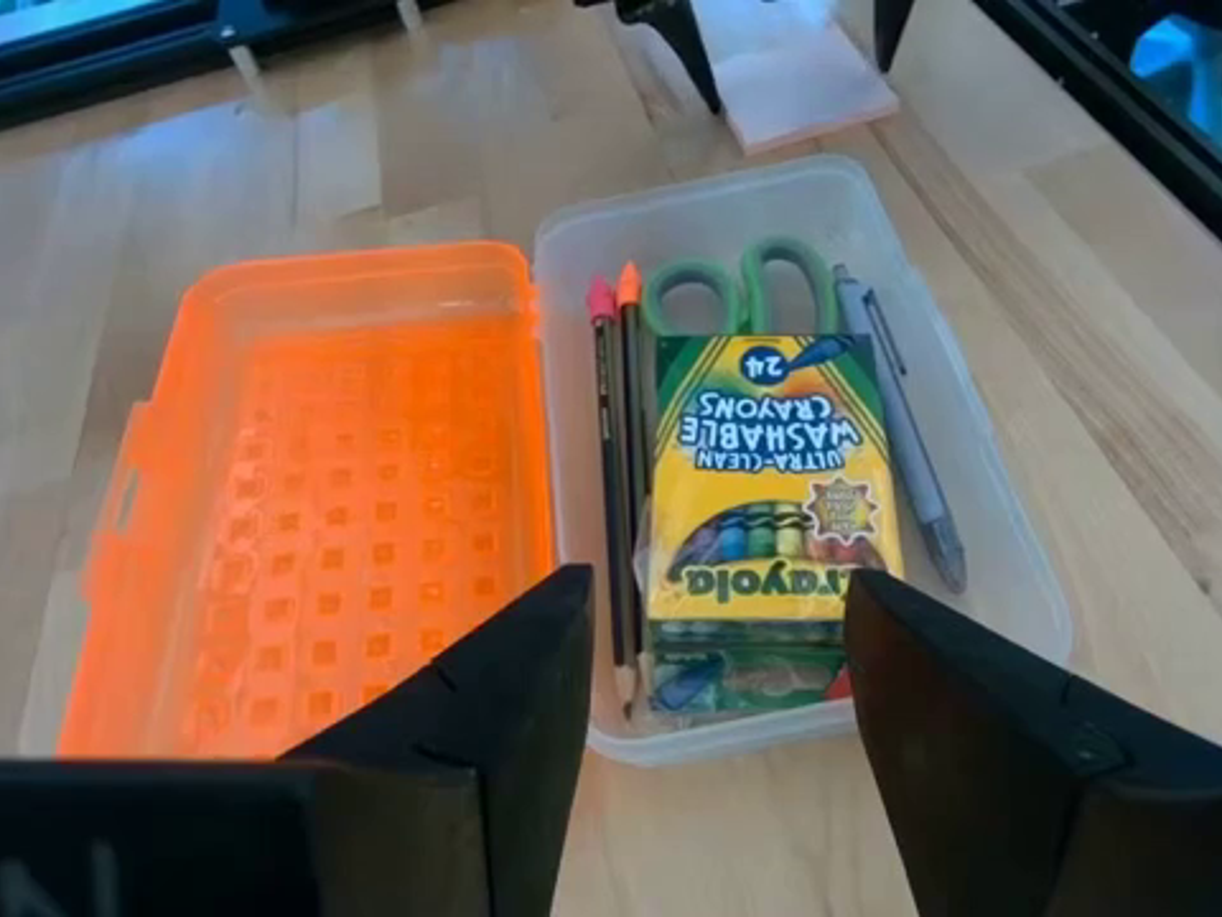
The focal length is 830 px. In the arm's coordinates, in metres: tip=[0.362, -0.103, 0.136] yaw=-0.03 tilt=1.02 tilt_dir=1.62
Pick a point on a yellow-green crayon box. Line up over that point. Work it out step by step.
Yellow-green crayon box: at (770, 485)
Spot straight below the gripper: (762, 860)
Error right in the picture ≈ 0.011 m
Error up in the picture ≈ 0.091 m
Picture right, in the arm's axes = (cos(yaw), sin(yaw)) = (cos(-0.03), sin(-0.03)) = (1.000, -0.030)
Picture up, in the arm's axes = (-sin(yaw), cos(yaw)) = (0.030, 1.000)
Move = error right · picture right + error up · picture up = 0.011 · (1.000, -0.030) + 0.091 · (0.030, 1.000) = (0.014, 0.091) m
Goal = tip + move = (0.362, -0.103) + (0.014, 0.091) = (0.376, -0.012) m
Length of the move = √(0.014² + 0.091²) = 0.092 m
Lined up already (within 0.02 m)? 0.092 ≥ 0.02, so no
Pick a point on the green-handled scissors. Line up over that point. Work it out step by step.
Green-handled scissors: at (742, 284)
Spot straight below the gripper: (762, 860)
Error right in the picture ≈ 0.011 m, after correcting for the viewing angle (in raw pixels, the point is left of the landing spot)
Error up in the picture ≈ 0.213 m
Picture right, in the arm's axes = (cos(yaw), sin(yaw)) = (cos(-0.03), sin(-0.03)) = (1.000, -0.030)
Picture up, in the arm's axes = (-sin(yaw), cos(yaw)) = (0.030, 1.000)
Move = error right · picture right + error up · picture up = 0.011 · (1.000, -0.030) + 0.213 · (0.030, 1.000) = (0.017, 0.213) m
Goal = tip + move = (0.362, -0.103) + (0.017, 0.213) = (0.379, 0.110) m
Length of the move = √(0.017² + 0.213²) = 0.214 m
Lined up already (within 0.02 m)? 0.214 ≥ 0.02, so no
